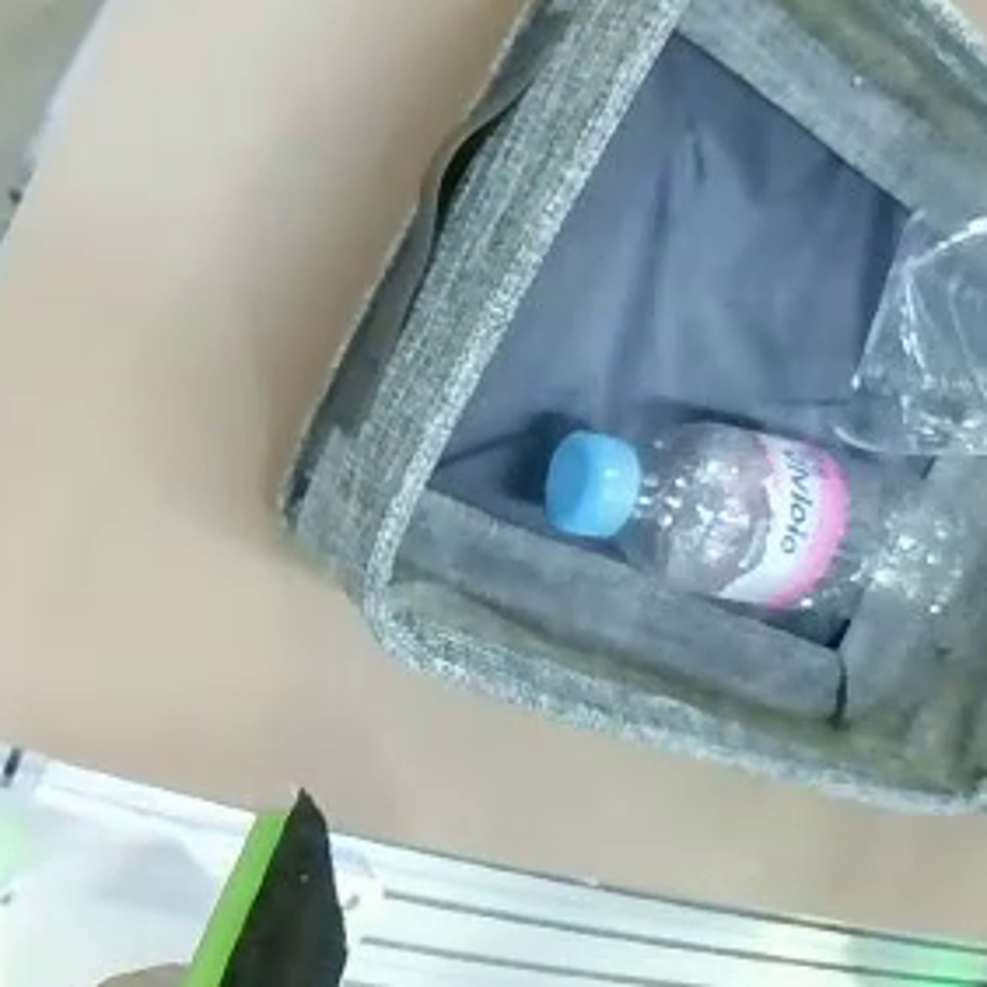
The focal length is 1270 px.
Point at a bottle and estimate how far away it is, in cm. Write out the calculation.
Position in the image: (726, 512)
Opposite edges: (696, 593), (733, 429)
Size in the image = sqrt((733 - 696)^2 + (593 - 429)^2) = 168 px
Real size ≈ 5.9 cm
Distance = focal length * real size / size in the image = 1270 * 5.9 / 168 = 44.6 cm
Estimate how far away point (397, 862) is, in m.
0.62
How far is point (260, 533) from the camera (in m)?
0.38
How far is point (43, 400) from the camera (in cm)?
33.1
